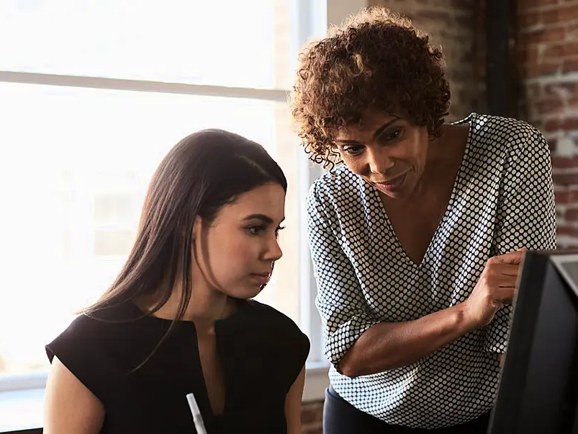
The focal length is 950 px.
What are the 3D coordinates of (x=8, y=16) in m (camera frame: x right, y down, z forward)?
(-0.94, -0.67, 3.14)

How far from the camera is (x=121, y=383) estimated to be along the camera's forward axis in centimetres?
161

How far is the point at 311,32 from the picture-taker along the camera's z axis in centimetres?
372

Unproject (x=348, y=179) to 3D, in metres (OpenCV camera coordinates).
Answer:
(0.13, -0.08, 2.05)

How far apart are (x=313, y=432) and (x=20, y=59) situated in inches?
66.6

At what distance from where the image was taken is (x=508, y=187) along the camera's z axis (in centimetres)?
188

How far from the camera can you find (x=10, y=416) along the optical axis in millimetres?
2701

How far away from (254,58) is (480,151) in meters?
1.87

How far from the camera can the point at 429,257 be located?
196 cm

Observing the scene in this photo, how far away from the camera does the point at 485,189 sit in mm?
1905

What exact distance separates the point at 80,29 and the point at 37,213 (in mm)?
657

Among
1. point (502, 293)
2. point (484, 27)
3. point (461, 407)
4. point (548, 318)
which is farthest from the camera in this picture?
point (484, 27)

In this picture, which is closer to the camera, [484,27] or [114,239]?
[114,239]

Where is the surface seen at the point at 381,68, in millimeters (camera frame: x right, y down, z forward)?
(174, -279, 1783)

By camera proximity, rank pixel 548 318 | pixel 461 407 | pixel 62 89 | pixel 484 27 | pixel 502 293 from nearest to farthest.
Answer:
pixel 548 318 → pixel 502 293 → pixel 461 407 → pixel 62 89 → pixel 484 27

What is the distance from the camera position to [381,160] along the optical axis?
178 cm

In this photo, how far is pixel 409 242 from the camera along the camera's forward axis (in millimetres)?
2006

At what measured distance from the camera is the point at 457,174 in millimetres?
1968

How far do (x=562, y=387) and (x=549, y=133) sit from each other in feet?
9.51

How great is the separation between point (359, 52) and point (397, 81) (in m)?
0.09

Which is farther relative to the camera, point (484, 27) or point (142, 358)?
point (484, 27)

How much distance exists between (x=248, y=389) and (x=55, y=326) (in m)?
1.67

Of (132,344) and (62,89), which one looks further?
(62,89)
